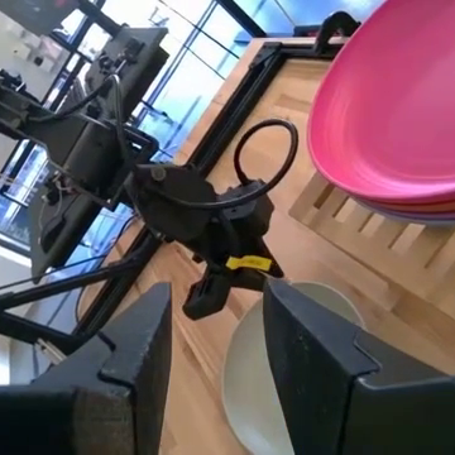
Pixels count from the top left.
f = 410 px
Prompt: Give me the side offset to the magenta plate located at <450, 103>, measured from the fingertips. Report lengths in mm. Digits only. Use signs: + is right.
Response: +146

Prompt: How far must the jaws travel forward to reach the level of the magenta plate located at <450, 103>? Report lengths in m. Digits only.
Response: 0.149

